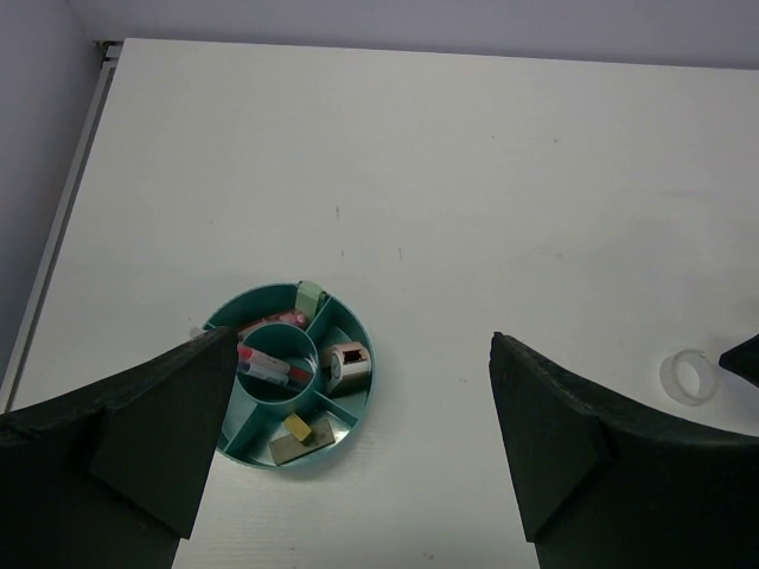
Q: left or right of the jaws: the round teal organizer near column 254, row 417
a) right
b) left
A: b
Q: Quick check: fingertips to the round teal organizer, along the approach axis, how far?
a) 68 mm
b) 47 mm
c) 98 mm
d) 32 mm
A: a
